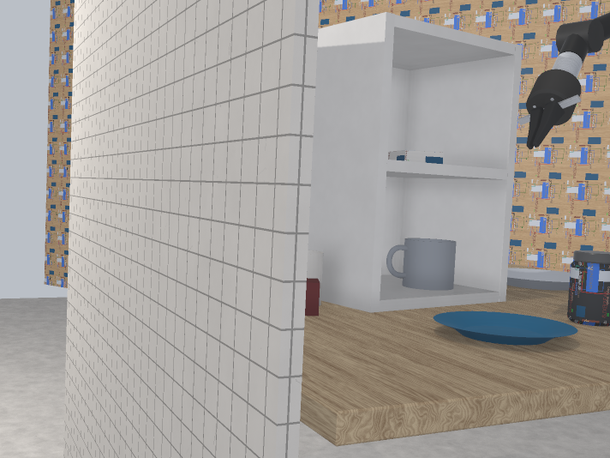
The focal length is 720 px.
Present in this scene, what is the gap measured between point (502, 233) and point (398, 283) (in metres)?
0.21

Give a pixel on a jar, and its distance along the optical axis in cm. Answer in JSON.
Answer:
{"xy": [595, 288], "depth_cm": 106.8}

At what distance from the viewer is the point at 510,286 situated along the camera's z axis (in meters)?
1.53

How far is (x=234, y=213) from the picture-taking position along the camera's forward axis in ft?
2.14

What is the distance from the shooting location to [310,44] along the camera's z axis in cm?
55.2

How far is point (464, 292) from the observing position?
125.9cm

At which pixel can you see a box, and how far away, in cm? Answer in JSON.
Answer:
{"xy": [416, 156], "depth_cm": 128.6}

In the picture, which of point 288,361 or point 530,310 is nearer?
point 288,361

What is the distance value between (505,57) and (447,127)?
171 millimetres

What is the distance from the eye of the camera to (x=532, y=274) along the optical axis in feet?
5.45

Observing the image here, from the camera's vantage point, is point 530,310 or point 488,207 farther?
point 488,207

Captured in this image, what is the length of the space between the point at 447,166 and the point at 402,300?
232mm

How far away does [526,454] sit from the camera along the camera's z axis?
2.50 m

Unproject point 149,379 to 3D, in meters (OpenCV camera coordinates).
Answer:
(-0.197, 0.190, 0.914)

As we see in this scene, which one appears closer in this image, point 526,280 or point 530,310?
point 530,310

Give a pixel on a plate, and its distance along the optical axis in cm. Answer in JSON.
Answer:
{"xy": [505, 327], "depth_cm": 100.7}

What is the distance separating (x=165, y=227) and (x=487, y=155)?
0.68 meters

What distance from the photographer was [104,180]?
1.19 meters

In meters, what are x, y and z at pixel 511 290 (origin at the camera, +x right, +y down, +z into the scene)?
(0.417, 0.124, 1.456)

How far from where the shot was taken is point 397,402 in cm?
63.1
